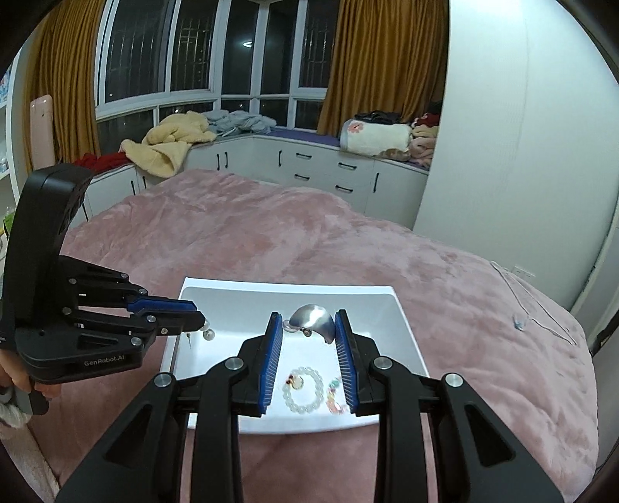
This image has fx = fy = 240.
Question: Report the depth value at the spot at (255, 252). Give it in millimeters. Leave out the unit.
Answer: 454

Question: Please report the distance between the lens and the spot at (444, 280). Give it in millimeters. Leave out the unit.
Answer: 488

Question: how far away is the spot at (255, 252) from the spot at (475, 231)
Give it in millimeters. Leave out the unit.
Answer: 1074

